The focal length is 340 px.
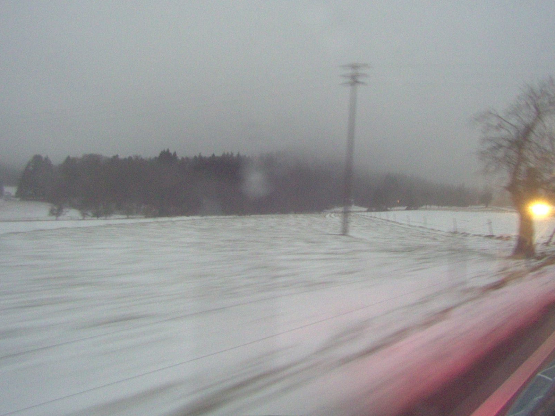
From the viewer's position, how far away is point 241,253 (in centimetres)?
1436

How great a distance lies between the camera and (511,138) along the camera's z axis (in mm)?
16622

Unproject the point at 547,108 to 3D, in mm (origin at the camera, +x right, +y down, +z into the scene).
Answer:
(11743, -4174, 15104)

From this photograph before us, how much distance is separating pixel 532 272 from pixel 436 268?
6.95 ft

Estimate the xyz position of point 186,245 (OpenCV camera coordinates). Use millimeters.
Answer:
(-4930, 1934, 18550)

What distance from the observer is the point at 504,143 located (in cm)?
1795

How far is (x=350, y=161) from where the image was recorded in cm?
2637

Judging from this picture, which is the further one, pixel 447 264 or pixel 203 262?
pixel 203 262

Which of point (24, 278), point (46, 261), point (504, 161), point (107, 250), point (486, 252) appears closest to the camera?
point (24, 278)

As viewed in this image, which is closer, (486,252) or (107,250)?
(486,252)

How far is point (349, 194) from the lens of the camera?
26.3 m

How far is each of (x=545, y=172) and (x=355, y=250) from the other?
7.99 metres

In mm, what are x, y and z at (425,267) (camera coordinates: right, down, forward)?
(4082, 1571, 9585)

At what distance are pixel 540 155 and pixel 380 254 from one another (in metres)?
8.24

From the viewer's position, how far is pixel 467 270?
9.67m

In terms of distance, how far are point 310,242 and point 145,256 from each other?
8.77 metres

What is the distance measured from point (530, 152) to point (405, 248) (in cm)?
646

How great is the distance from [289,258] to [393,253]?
4.14 m

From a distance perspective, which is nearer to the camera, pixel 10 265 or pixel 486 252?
pixel 10 265

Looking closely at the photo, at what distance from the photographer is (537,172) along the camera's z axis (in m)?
14.3

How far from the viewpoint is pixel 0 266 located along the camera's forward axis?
37.2 ft

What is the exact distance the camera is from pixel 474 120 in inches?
681

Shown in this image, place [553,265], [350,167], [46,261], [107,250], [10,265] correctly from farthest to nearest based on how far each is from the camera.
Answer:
1. [350,167]
2. [107,250]
3. [46,261]
4. [10,265]
5. [553,265]
